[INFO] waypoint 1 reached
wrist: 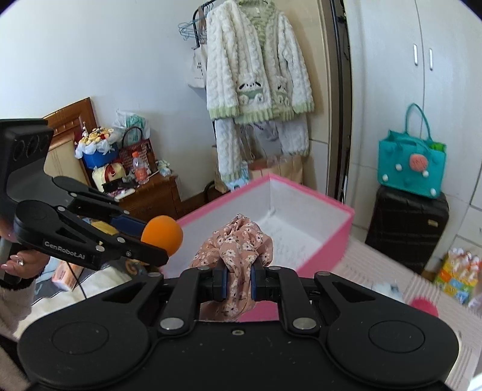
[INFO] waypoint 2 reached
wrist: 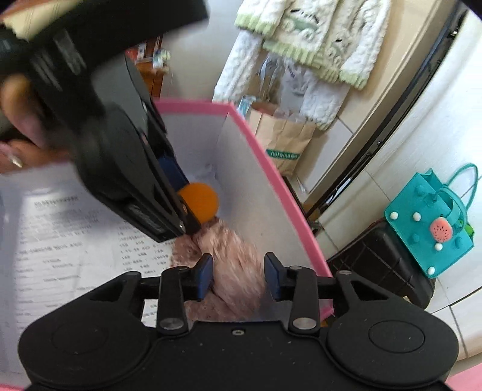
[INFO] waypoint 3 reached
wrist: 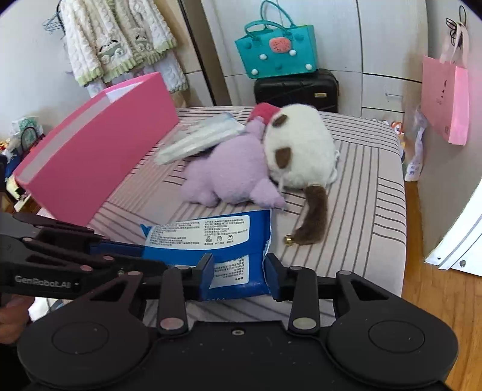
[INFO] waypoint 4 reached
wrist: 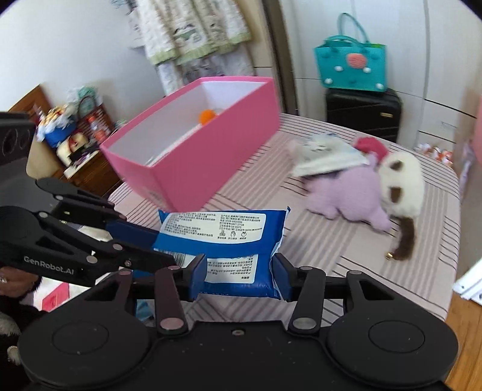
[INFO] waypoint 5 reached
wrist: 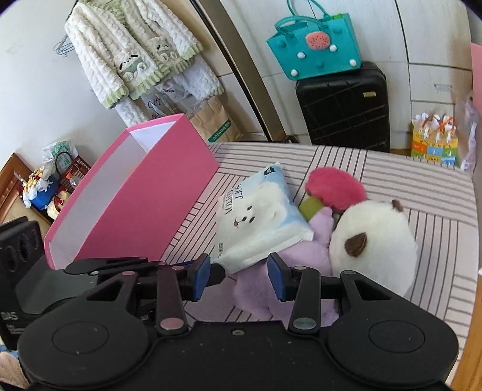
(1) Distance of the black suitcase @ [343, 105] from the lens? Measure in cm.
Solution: 67.9cm
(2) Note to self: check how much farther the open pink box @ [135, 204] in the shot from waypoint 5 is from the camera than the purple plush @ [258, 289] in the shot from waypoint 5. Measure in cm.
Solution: 7.4cm
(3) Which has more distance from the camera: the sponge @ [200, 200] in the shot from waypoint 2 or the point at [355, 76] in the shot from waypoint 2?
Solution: the point at [355, 76] in the shot from waypoint 2
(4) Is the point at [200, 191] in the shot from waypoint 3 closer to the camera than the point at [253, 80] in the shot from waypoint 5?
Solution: yes
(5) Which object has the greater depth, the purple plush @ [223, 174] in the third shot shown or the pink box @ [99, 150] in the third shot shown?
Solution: the pink box
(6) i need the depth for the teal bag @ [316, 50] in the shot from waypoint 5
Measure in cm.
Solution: 58.8cm
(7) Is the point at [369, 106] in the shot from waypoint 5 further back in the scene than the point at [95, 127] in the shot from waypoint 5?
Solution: no
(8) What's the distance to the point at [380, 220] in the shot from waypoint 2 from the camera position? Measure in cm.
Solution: 64.0cm
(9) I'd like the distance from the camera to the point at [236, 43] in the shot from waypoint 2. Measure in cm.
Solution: 64.6cm
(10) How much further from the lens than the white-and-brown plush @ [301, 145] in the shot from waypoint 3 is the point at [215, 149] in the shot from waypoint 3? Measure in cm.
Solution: 4.3cm
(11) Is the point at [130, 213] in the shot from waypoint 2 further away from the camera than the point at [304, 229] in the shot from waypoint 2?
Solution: no
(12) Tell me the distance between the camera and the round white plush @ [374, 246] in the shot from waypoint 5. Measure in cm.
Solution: 12.0cm
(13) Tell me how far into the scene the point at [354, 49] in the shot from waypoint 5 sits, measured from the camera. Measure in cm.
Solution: 53.0cm
